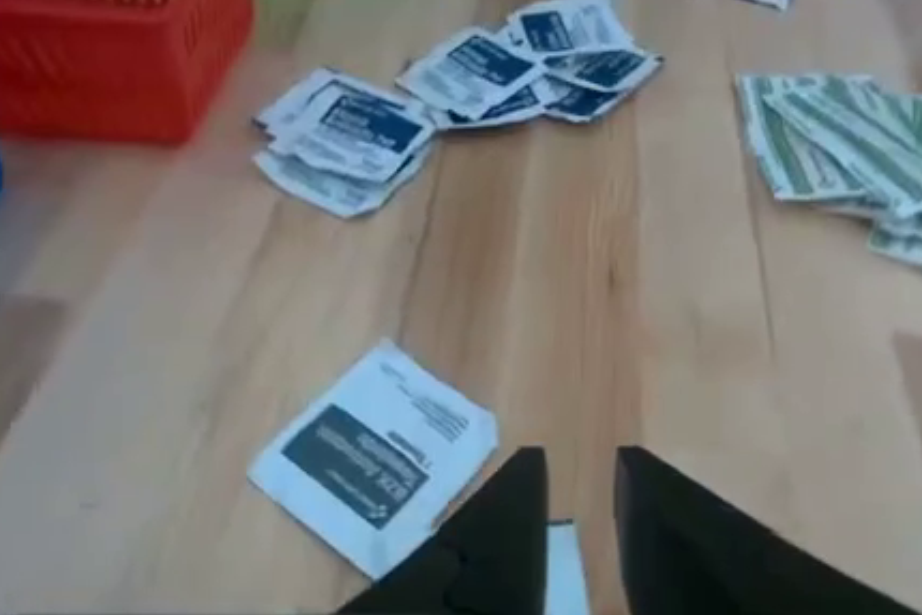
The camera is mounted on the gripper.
Q1. Not the length, the width: how wide is the dark label located at (337,451)? Answer in millimeters.
A1. 20 millimetres.

Q2. Find the distance between the dark label located at (337,451) and the camera. Answer in millimeters.
A2. 195 millimetres.

